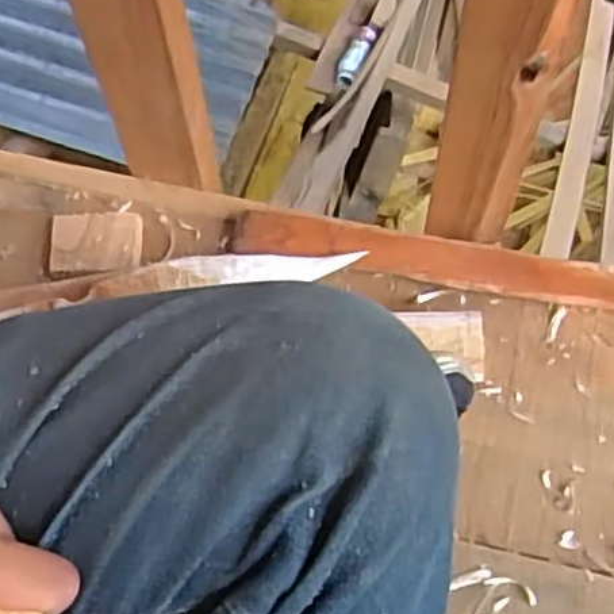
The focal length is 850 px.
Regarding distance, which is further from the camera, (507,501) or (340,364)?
(507,501)

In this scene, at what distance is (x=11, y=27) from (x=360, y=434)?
152.5 cm

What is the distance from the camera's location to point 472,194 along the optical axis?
0.51 meters

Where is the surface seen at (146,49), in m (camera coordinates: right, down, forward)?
(-0.085, -0.136, 0.459)

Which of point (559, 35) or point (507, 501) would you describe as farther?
point (507, 501)

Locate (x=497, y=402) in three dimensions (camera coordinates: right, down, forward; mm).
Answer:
(116, 58, 517)

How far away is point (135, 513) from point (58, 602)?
3.6 cm

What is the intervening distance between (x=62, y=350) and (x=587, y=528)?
1.048ft

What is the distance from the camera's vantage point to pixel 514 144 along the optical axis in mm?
469

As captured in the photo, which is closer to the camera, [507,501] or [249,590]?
[249,590]

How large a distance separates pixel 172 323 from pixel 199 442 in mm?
52

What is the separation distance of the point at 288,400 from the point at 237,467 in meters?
0.03

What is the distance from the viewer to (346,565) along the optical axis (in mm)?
278

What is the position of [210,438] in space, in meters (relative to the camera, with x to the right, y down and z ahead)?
(-0.031, 0.043, 0.277)

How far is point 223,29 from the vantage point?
163.1 cm

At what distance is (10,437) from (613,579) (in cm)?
34.0

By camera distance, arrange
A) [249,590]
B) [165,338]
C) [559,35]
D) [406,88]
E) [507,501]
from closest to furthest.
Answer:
[249,590] → [165,338] → [559,35] → [507,501] → [406,88]

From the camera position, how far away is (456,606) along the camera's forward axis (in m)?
0.47

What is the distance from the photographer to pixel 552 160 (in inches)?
73.56

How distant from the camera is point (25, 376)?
0.31 meters

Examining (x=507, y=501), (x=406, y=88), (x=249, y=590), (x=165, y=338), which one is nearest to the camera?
(x=249, y=590)

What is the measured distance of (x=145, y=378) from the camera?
0.30m

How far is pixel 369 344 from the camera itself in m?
0.29
